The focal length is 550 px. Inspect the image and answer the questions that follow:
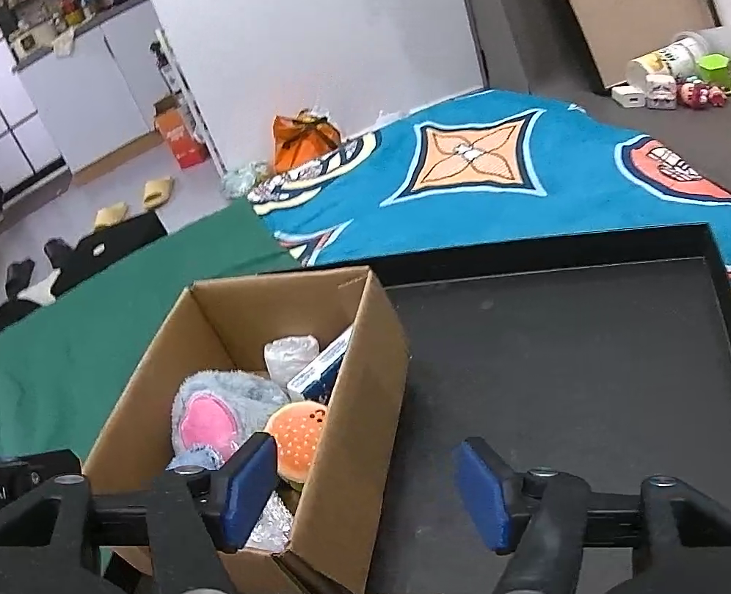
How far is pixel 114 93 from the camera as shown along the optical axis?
2.349 meters

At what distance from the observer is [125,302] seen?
622 mm

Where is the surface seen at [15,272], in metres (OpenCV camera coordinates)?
(-1.362, -0.106, 1.818)

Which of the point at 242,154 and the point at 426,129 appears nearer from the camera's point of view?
the point at 426,129

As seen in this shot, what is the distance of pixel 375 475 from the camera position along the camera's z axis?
298 millimetres

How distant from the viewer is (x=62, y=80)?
87.38 inches

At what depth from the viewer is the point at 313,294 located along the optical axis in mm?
369

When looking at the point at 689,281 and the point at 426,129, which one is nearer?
the point at 689,281

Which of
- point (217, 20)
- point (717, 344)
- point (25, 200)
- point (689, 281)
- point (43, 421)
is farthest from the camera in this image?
point (25, 200)

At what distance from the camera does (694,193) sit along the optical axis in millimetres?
436

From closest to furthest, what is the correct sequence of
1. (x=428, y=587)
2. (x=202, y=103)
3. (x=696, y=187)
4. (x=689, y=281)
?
1. (x=428, y=587)
2. (x=689, y=281)
3. (x=696, y=187)
4. (x=202, y=103)

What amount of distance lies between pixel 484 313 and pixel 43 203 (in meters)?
2.927

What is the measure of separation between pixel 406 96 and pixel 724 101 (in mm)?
1200

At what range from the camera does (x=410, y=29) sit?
157.1cm

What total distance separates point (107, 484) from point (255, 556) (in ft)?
0.433

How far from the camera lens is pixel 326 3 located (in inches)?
57.54

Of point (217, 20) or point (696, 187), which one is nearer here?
point (696, 187)

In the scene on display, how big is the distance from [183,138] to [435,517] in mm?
2066

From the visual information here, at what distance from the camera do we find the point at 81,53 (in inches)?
86.06

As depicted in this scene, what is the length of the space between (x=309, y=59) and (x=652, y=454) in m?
1.543

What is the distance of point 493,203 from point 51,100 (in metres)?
2.552

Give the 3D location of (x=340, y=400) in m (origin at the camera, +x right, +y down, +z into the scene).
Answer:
(-0.012, 0.052, 0.274)

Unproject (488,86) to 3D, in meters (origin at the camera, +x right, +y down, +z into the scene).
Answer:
(0.417, -0.718, 1.738)
